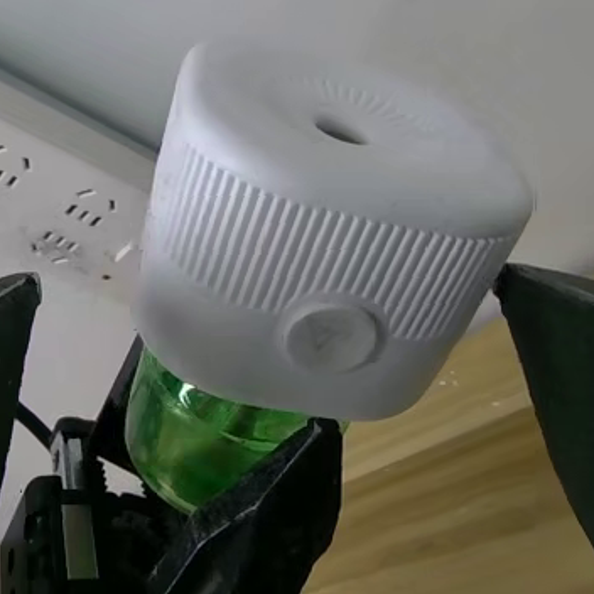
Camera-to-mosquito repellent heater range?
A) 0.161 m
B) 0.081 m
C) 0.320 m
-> B) 0.081 m
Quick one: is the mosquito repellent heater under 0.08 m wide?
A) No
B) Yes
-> B) Yes
